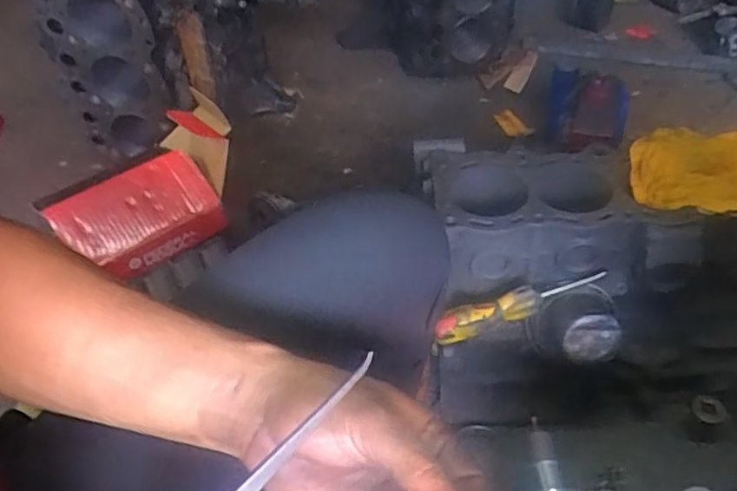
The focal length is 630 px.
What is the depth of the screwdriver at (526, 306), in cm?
68.2
